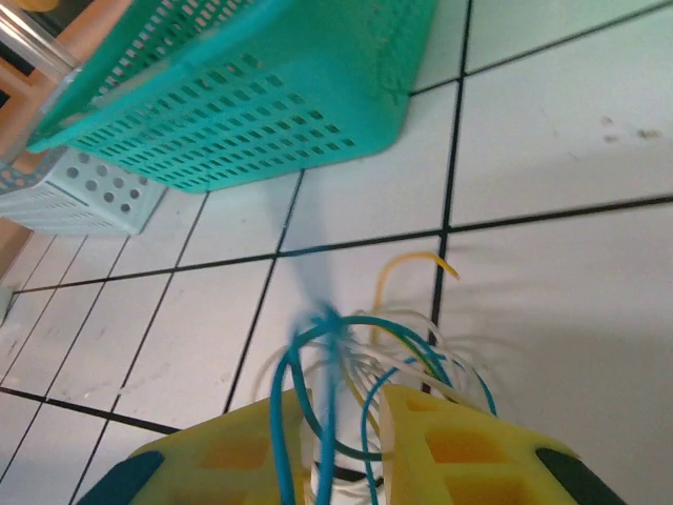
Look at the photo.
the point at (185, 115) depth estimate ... 21 cm
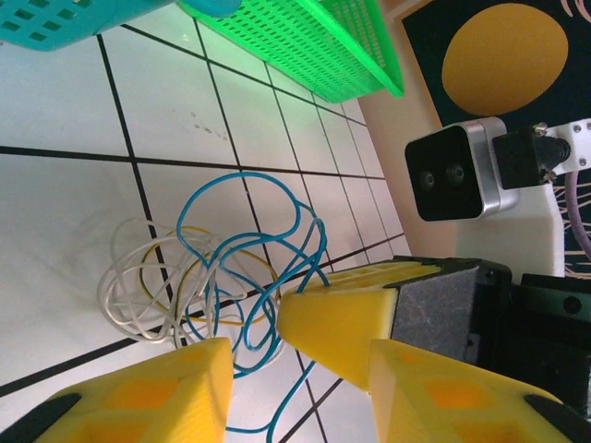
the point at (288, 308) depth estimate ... 13 cm
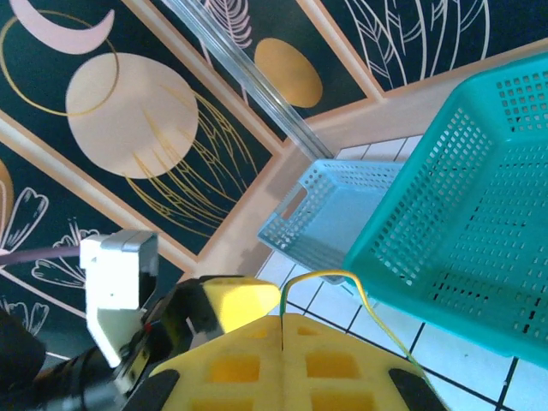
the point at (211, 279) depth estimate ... 29 cm
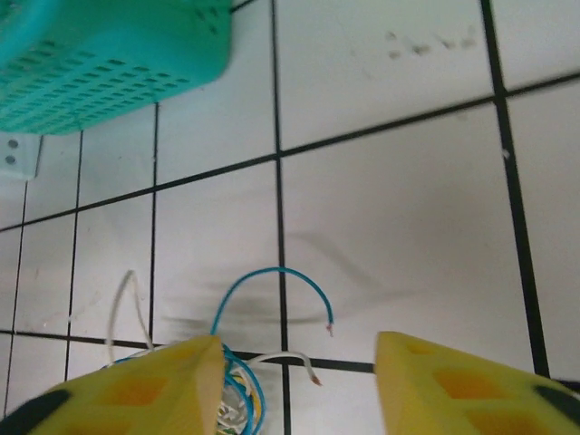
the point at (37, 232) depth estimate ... 32 cm
